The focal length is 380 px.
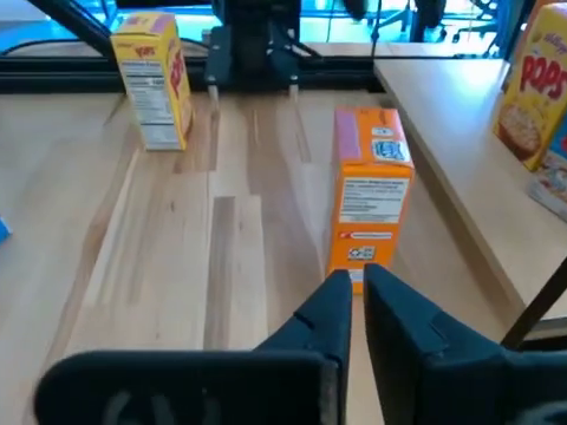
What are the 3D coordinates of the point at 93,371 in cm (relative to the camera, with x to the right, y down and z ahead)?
(-1.8, 1.5, 3.8)

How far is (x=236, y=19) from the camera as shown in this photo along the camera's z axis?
19.08 inches

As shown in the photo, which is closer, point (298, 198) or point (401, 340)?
point (401, 340)

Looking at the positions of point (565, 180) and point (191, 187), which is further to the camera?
point (191, 187)

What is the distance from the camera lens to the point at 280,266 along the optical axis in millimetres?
314

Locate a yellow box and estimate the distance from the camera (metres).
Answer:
(540, 71), 0.304 metres

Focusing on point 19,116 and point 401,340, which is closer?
point 401,340

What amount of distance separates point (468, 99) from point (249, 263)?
0.321 metres

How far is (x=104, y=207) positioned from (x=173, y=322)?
0.147 meters

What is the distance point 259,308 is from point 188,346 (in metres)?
0.054

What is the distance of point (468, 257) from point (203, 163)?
0.910 feet

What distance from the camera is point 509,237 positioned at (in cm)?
27.3

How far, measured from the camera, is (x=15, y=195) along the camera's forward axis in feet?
1.238

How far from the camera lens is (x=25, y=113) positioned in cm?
48.5

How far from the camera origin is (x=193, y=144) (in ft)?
1.447

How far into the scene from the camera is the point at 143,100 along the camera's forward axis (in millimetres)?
389

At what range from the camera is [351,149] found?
0.727 feet

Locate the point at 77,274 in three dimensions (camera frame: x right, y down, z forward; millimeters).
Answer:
(-157, 48, 309)
